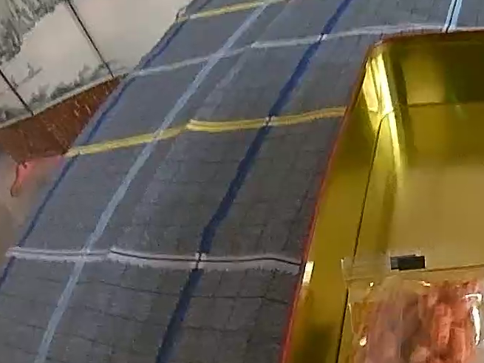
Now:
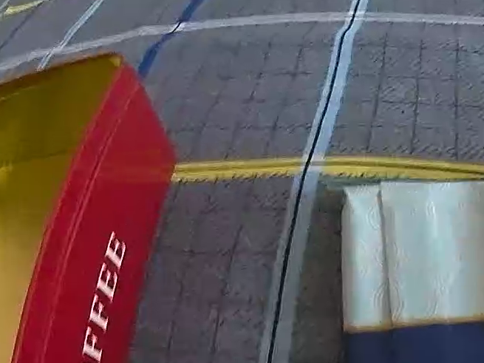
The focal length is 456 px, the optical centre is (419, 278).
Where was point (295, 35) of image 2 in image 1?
out of view
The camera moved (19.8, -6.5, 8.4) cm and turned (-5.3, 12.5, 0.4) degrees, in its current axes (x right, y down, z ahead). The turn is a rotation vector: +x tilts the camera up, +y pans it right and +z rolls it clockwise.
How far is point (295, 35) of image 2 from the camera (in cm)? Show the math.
In image 1: out of view, so can't triangulate
Estimated depth ≈ 19.7 cm
